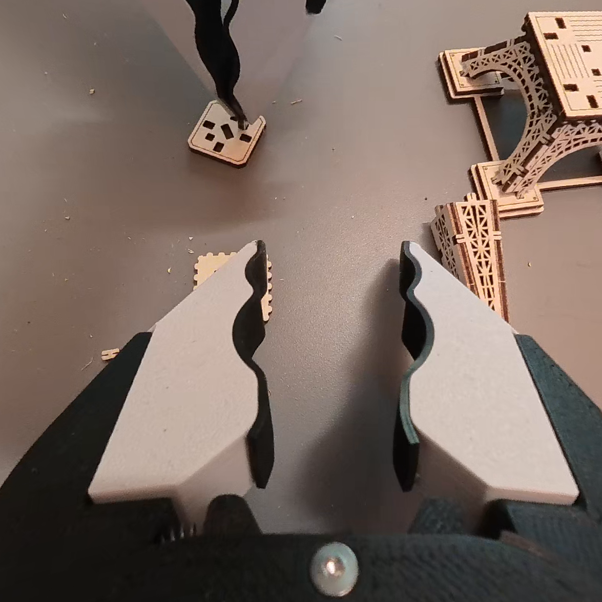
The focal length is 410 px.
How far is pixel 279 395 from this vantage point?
5.76 inches

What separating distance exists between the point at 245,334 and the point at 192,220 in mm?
80

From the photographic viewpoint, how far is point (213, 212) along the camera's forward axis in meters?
0.164

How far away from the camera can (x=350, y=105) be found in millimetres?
177

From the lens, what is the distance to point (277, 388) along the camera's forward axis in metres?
0.147

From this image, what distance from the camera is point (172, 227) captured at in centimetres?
16.2

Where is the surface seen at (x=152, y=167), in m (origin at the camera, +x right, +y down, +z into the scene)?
(-0.059, -0.054, 0.169)

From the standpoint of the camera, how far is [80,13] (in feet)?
0.616

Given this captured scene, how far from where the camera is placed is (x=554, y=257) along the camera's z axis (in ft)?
0.519

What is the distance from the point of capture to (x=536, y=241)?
160 mm

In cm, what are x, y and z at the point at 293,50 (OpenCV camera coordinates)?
(-0.2, -7.5, 12.0)

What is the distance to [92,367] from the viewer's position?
5.87 inches

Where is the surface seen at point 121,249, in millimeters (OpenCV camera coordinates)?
(-67, -20, 160)
